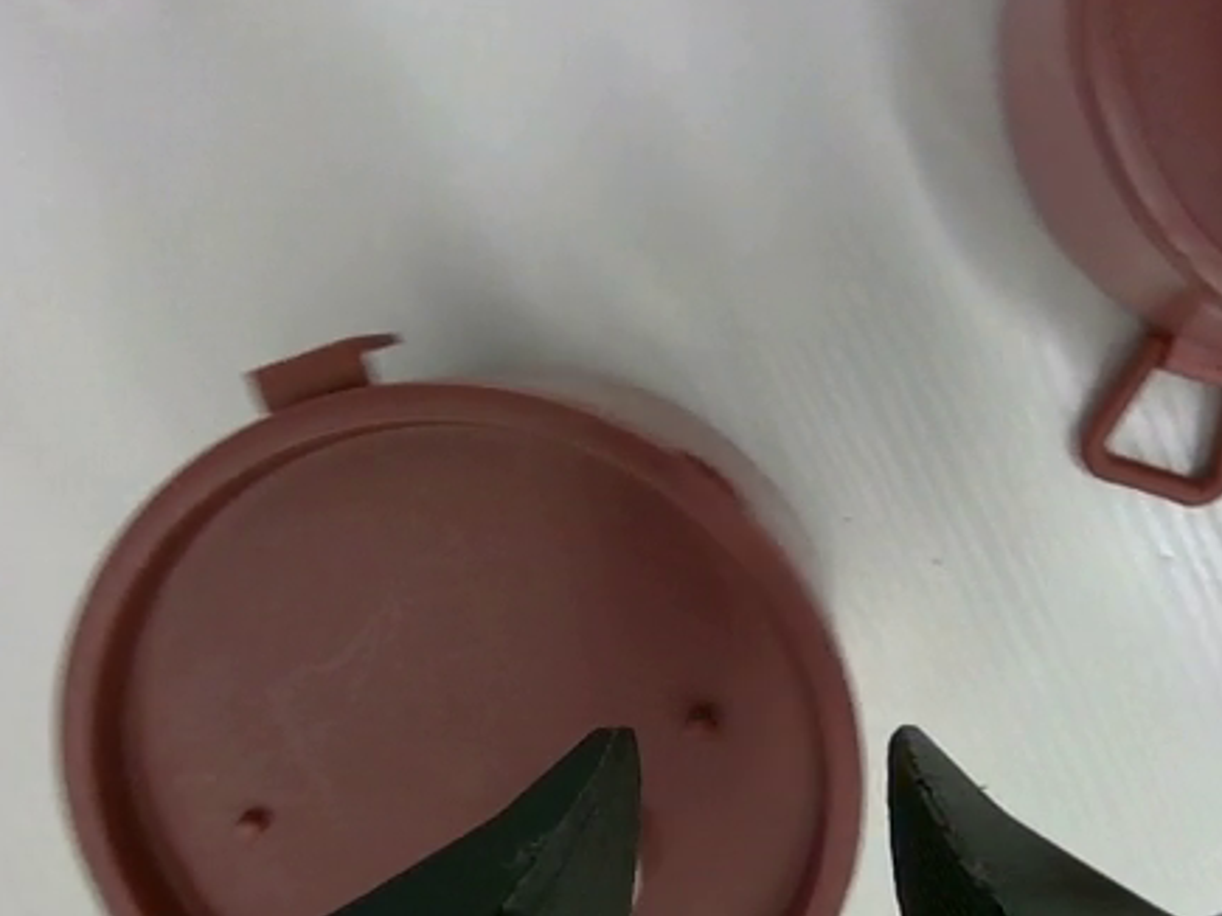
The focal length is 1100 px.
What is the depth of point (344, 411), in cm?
18.0
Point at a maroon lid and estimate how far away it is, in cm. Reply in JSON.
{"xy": [386, 599], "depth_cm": 19.4}
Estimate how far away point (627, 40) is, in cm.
25.3
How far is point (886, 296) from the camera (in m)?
0.266
